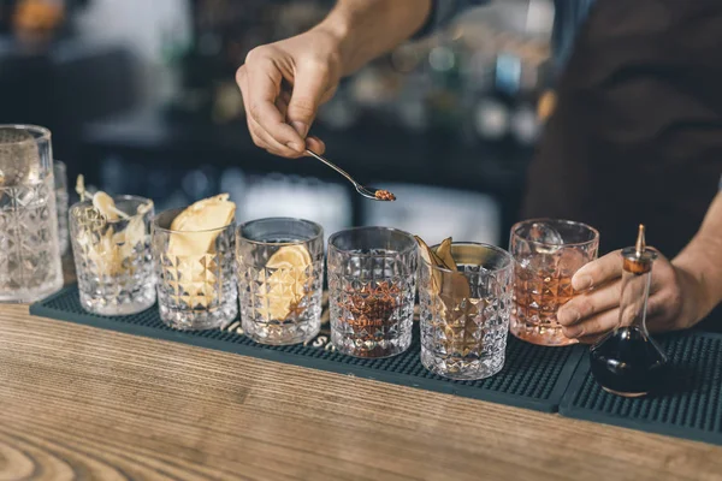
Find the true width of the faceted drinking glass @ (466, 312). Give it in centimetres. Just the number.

7.6

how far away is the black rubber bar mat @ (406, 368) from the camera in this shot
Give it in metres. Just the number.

1.151

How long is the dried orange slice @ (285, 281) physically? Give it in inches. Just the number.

2.7

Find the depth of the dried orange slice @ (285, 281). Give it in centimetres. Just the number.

118.1

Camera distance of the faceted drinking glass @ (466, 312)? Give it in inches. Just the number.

44.0

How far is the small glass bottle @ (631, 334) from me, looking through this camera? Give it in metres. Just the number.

1.093

